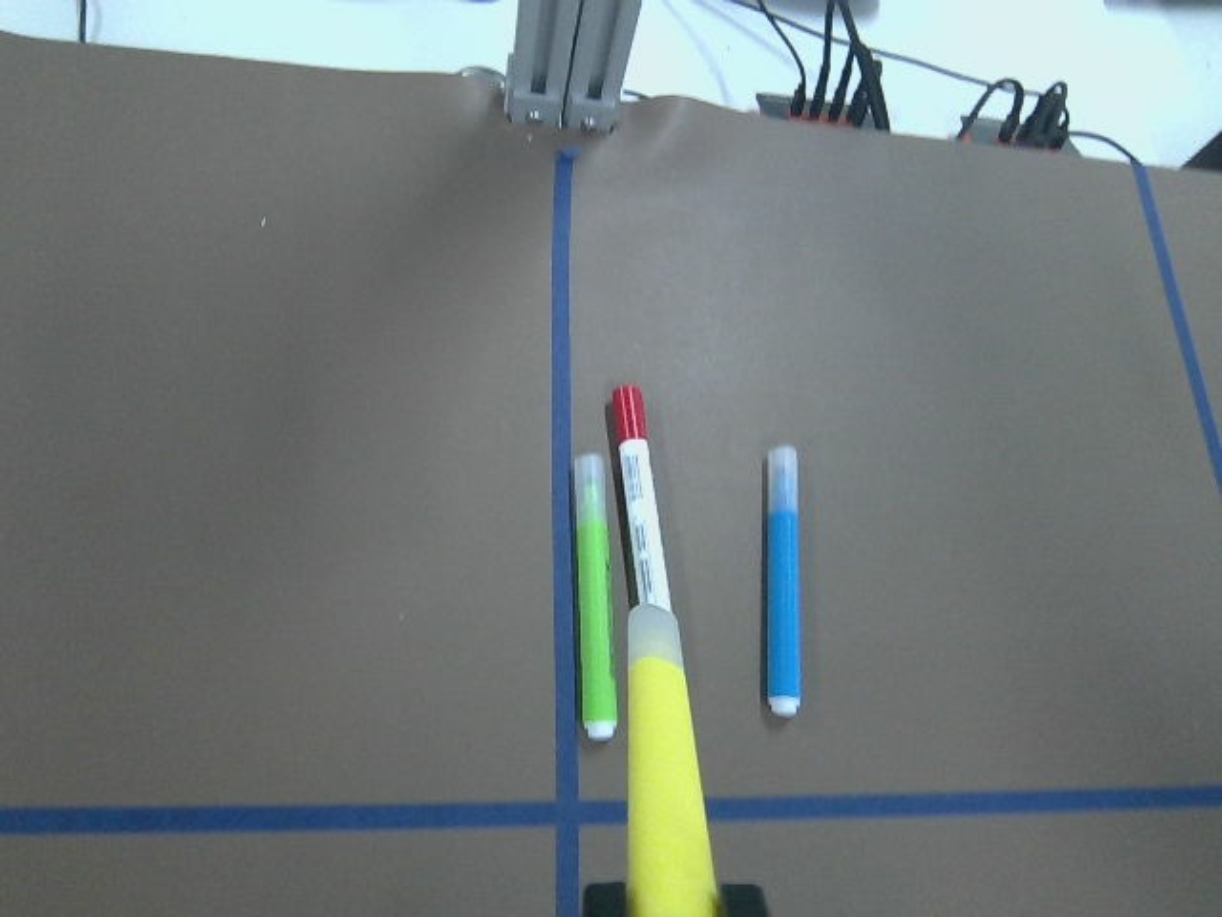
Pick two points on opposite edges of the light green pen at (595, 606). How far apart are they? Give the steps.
Real size ≈ 14.0 cm
Edge pixels: (590, 453), (600, 740)
Size in the image = √((600 − 590)² + (740 − 453)²) = 287 px
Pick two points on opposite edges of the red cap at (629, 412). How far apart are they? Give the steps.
Real size ≈ 2.8 cm
Edge pixels: (627, 386), (632, 437)
Size in the image = √((632 − 627)² + (437 − 386)²) = 51 px
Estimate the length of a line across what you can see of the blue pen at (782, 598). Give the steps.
Real size ≈ 14.0 cm
Edge pixels: (780, 446), (785, 717)
Size in the image = √((785 − 780)² + (717 − 446)²) = 271 px
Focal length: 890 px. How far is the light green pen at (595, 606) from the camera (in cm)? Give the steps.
Depth = focal length × real size ÷ size in the image = 890 × 14.0 ÷ 287 = 43.4 cm
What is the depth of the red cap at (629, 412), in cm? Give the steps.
Depth = focal length × real size ÷ size in the image = 890 × 2.8 ÷ 51 = 48.9 cm
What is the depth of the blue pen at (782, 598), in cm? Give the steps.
Depth = focal length × real size ÷ size in the image = 890 × 14.0 ÷ 271 = 46.0 cm
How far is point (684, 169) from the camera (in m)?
0.542
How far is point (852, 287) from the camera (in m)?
0.533
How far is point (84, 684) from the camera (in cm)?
37.9
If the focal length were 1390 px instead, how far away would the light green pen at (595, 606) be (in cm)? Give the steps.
Depth = focal length × real size ÷ size in the image = 1390 × 14.0 ÷ 287 = 67.8 cm
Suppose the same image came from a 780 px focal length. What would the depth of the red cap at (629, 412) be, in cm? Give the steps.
Depth = focal length × real size ÷ size in the image = 780 × 2.8 ÷ 51 = 42.8 cm
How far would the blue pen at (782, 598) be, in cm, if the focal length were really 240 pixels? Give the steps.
Depth = focal length × real size ÷ size in the image = 240 × 14.0 ÷ 271 = 12.4 cm
